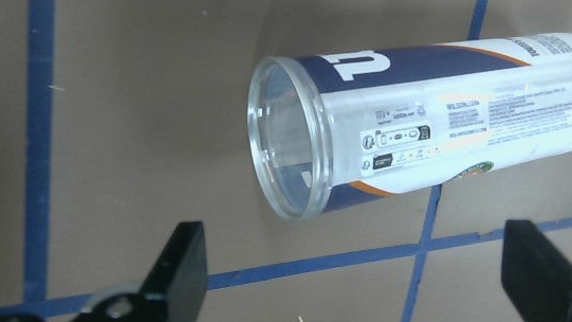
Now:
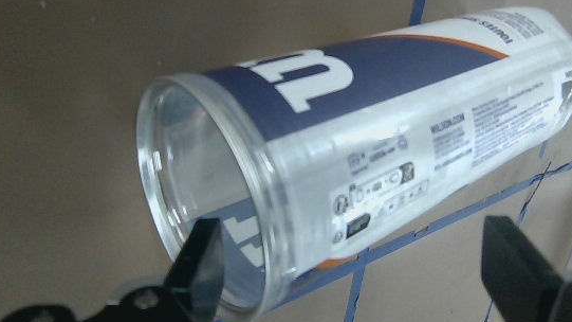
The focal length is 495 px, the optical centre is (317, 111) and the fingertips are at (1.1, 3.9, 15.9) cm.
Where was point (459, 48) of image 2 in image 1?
[484, 55]
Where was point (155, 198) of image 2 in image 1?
[255, 140]
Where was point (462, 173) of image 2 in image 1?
[478, 147]
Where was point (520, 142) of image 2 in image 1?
[541, 136]
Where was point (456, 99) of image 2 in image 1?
[473, 88]
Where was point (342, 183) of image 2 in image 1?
[370, 128]
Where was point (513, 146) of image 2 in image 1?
[533, 137]
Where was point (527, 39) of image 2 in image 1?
[554, 55]
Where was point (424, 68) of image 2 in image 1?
[449, 65]
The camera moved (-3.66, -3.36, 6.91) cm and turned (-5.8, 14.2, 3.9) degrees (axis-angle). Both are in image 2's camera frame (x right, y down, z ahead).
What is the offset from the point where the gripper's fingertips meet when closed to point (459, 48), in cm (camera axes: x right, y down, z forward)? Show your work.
Same point in image 1: (484, 55)
Lens distortion: small
With the camera's turn undone = (484, 55) rotated by (5.8, -14.2, -3.9) degrees = (351, 0)
Shift in x = 351 - 459 = -108 px
Pixels from centre = 351 - 317 = 34 px
Depth = (focal length * move right - pixels from centre * move ahead) / shift = (495 * (-3.66) - 34 * 6.91) / (-108) = (-1811.7 - 234.94) / (-108) = -2046.64 / (-108) = 19.0 cm
Right of the camera = (x - centre x) * depth / focal length = (459 - 317) * 19.0 / 495 = 5.5 cm
Down from the camera = (y - centre y) * depth / focal length = (48 - 111) * 19.0 / 495 = -2.4 cm
From the fingertips = (right, down, depth) - fingertips = (5.5, -2.4, 19.0) - (1.1, 3.9, 15.9) = (4.4, -6.3, 3.1) cm
Would the fingertips close on that exact spot? no
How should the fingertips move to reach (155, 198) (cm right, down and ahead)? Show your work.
Same point in image 1: (255, 140)
Lens distortion: small
With the camera's turn undone = (255, 140) rotated by (5.8, -14.2, -3.9) degrees = (124, 99)
Shift in y = 99 - 198 = -99 px
Pixels from centre = 99 - 111 = -12 px
Depth = (focal length * move down - pixels from centre * move ahead) / shift = (495 * (-3.36) - (-12) * 6.91) / (-99) = (-1663.2 - (-82.92)) / (-99) = -1580.28 / (-99) = 16.0 cm
Right of the camera = (x - centre x) * depth / focal length = (155 - 317) * 16.0 / 495 = -5.2 cm
Down from the camera = (y - centre y) * depth / focal length = (198 - 111) * 16.0 / 495 = 2.8 cm
From the fingertips = (right, down, depth) - fingertips = (-5.2, 2.8, 16.0) - (1.1, 3.9, 15.9) = (-6.3, -1.1, 0.1) cm
Would the fingertips close on that exact spot? no
